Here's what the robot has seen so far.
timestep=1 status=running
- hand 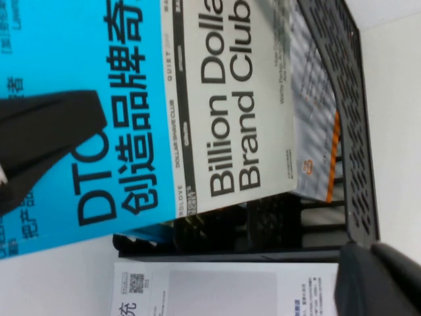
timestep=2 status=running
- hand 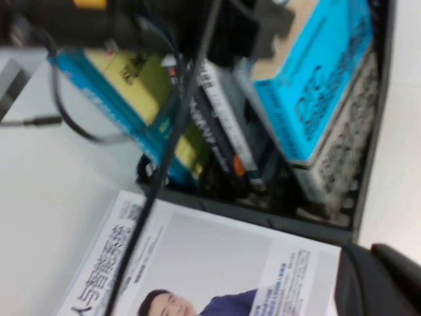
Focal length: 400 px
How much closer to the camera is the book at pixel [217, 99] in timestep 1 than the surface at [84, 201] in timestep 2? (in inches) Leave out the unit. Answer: 12.9
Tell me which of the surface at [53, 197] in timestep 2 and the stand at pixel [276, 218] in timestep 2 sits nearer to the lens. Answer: stand at pixel [276, 218] in timestep 2
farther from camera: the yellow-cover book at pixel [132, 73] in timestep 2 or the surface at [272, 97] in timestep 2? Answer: yellow-cover book at pixel [132, 73] in timestep 2
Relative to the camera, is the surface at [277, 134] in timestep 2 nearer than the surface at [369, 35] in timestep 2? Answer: Yep
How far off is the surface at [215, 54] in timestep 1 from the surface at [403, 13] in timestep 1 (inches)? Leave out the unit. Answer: 11.0
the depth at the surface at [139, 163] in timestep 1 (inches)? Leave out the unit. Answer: 8.8
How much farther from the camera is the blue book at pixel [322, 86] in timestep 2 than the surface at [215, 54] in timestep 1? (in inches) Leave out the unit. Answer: 4.1
